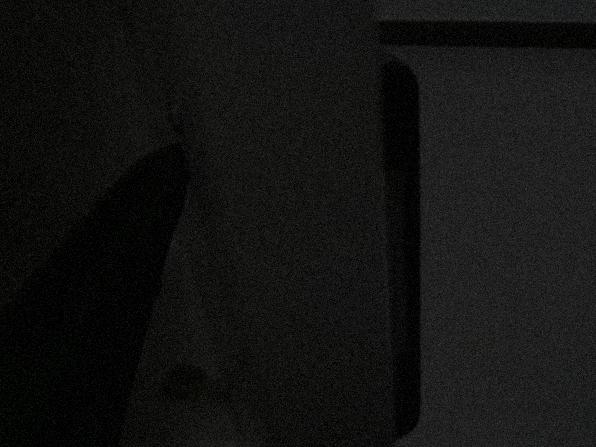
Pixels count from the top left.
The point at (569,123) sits 1.244 meters from the camera.
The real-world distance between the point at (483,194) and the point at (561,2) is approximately 0.841 meters.
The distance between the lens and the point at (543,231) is 0.971 meters.
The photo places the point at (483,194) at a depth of 1.061 meters.
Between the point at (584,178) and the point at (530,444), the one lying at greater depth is the point at (584,178).
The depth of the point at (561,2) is 1.547 meters.
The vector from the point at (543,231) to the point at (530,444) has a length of 0.417 meters.
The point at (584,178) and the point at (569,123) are 0.211 meters apart.
